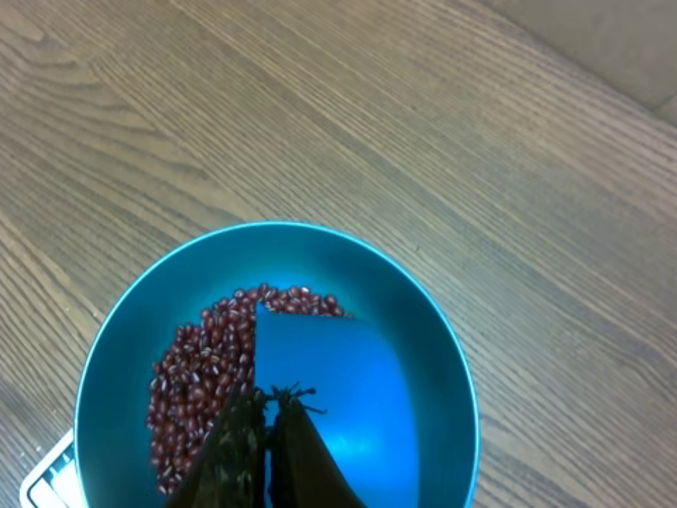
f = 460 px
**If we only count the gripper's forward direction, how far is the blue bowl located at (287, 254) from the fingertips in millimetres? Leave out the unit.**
142

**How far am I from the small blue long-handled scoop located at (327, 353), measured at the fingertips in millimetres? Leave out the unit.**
45

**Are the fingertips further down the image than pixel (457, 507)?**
no

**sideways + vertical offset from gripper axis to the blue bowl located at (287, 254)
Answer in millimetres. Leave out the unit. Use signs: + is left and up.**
-5, -28

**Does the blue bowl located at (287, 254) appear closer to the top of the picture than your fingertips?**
yes

